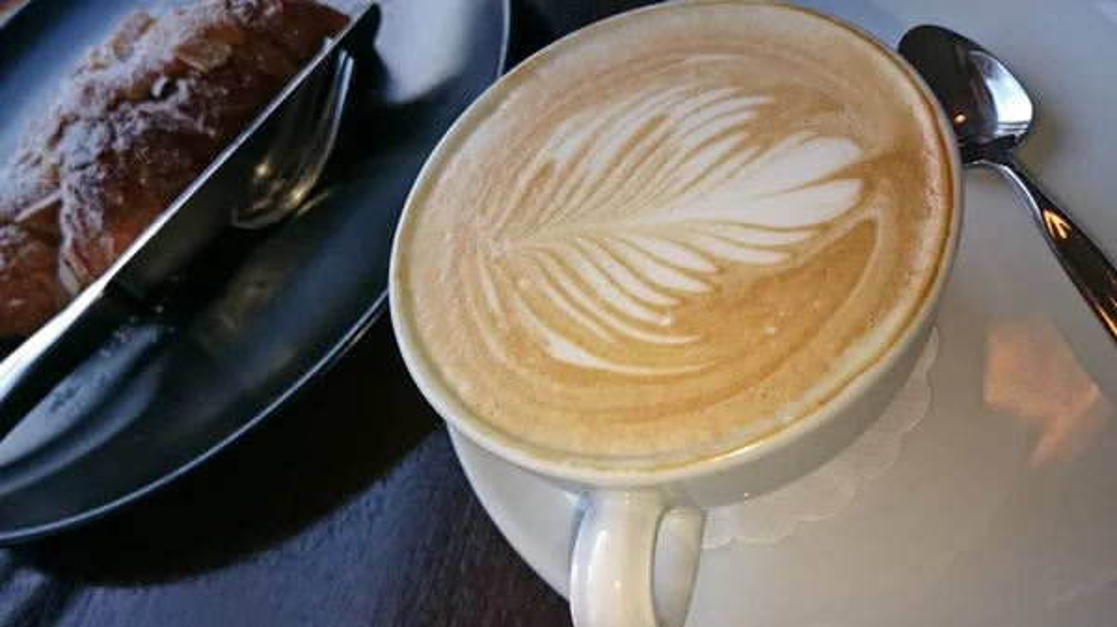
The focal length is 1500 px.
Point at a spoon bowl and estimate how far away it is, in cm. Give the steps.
Position in the image: (970, 88)
Edges: (913, 28), (1021, 142)
Span in the image = √((1021 − 913)² + (142 − 28)²) = 157 px
Real span ≈ 3.8 cm
Distance = focal length × real span / span in the image = 1500 × 3.8 / 157 = 36.3 cm
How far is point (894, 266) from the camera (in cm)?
28.7
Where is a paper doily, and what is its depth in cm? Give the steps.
Position in the image: (827, 479)
Edges: (704, 549), (928, 404)
Span in the image = √((928 − 704)² + (549 − 404)²) = 267 px
Real span ≈ 5.6 cm
Distance = focal length × real span / span in the image = 1500 × 5.6 / 267 = 31.5 cm
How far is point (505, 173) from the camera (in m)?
0.331
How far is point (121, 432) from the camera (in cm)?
39.2
